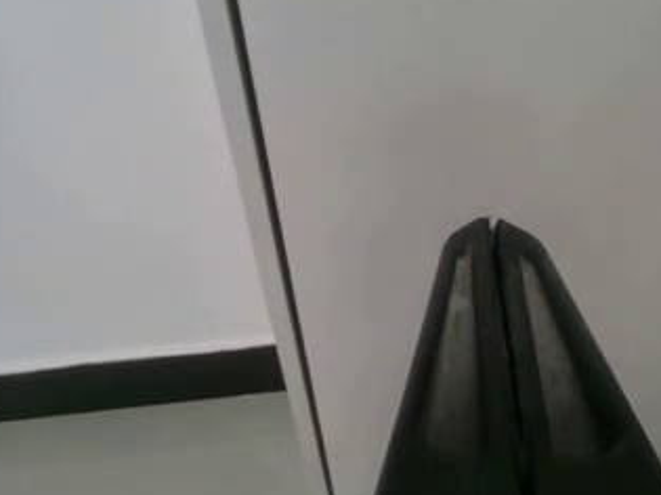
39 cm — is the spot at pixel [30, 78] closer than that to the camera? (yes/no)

no

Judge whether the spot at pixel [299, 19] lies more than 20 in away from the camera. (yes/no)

no

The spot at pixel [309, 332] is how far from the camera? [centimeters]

28.1 cm, roughly.

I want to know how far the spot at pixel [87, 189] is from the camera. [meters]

I'd estimate 0.589 m.

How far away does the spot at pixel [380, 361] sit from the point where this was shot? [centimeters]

It's roughly 29.8 cm from the lens.

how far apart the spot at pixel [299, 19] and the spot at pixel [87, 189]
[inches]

Just about 16.8 in.

